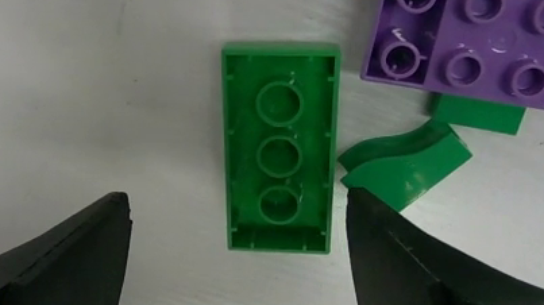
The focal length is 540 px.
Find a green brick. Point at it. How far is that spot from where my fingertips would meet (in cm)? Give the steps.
Where the fingertips would meet: pixel (237, 201), depth: about 14.9 cm
Green brick: pixel (278, 84), depth: about 14.4 cm
Ahead = object depth - fingertip depth = 14.4 - 14.9 = -0.5 cm
Right of the fingertips: about 1.1 cm
Down from the fingertips: about -3.2 cm
Total distance = sqrt(ahead^2 + right^2 + down^2) = sqrt((-0.5)^2 + 1.1^2 + (-3.2)^2) = 3.4 cm
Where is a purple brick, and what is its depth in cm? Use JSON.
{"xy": [477, 33], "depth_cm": 12.7}
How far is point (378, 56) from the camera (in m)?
0.133
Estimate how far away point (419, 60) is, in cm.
12.9
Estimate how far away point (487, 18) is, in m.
0.123
